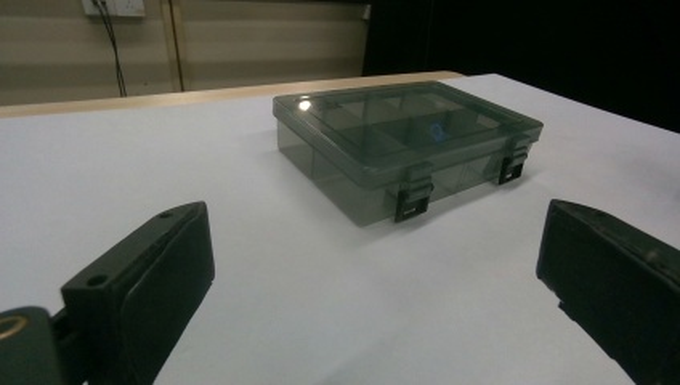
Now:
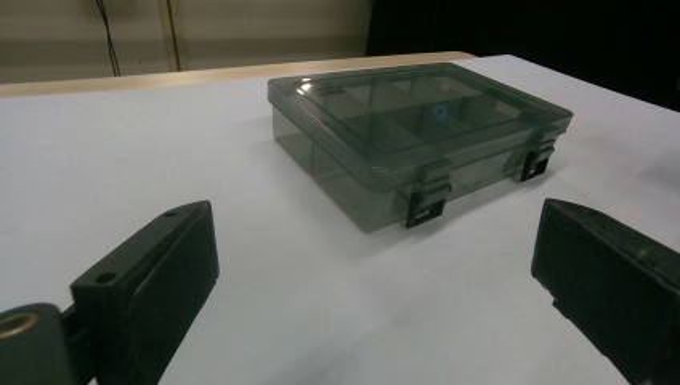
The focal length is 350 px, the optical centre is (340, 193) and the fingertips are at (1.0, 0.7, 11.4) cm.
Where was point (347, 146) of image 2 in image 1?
[343, 151]
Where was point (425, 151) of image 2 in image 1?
[410, 155]
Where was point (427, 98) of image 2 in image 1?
[414, 112]
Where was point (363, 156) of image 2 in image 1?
[356, 159]
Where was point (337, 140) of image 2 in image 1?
[335, 147]
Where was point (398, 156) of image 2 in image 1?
[387, 159]
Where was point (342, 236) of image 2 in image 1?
[339, 230]
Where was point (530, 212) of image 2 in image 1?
[506, 211]
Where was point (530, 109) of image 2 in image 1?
[506, 121]
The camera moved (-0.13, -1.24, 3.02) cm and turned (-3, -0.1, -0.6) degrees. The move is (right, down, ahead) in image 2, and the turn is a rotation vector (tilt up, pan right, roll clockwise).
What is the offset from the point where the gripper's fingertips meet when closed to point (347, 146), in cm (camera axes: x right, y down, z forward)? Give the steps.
Same point in image 1: (343, 151)
Lens distortion: small
With the camera's turn undone = (343, 151) rotated by (3, 0.1, 0.6) degrees = (344, 132)
Disparity in y = 132 − 146 = -14 px
Pixels from centre = 132 − 193 = -61 px
Depth = (focal length × move down − pixels from centre × move ahead) ÷ disparity = (350 × (-1.24) − (-61) × 3.02) ÷ (-14) = (-434 − (-184.22)) ÷ (-14) = -249.78 ÷ (-14) = 17.8 cm
Right of the camera = (x − centre x) × depth ÷ focal length = (347 − 340) × 17.8 ÷ 350 = 0.4 cm
Down from the camera = (y − centre y) × depth ÷ focal length = (146 − 193) × 17.8 ÷ 350 = -2.4 cm
From the fingertips = (right, down, depth) − fingertips = (0.4, -2.4, 17.8) − (1.0, 0.7, 11.4) = (-0.6, -3.1, 6.4) cm
Between the fingers? no
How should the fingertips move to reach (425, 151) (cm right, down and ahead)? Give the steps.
Same point in image 1: (410, 155)
Lens distortion: small
With the camera's turn undone = (410, 155) rotated by (3, 0.1, 0.6) degrees = (412, 137)
Disparity in y = 137 − 151 = -14 px
Pixels from centre = 137 − 193 = -56 px
Depth = (focal length × move down − pixels from centre × move ahead) ÷ disparity = (350 × (-1.24) − (-56) × 3.02) ÷ (-14) = (-434 − (-169.12)) ÷ (-14) = -264.88 ÷ (-14) = 18.9 cm
Right of the camera = (x − centre x) × depth ÷ focal length = (425 − 340) × 18.9 ÷ 350 = 4.6 cm
Down from the camera = (y − centre y) × depth ÷ focal length = (151 − 193) × 18.9 ÷ 350 = -2.3 cm
From the fingertips = (right, down, depth) − fingertips = (4.6, -2.3, 18.9) − (1.0, 0.7, 11.4) = (3.6, -3.0, 7.5) cm
Between the fingers? no
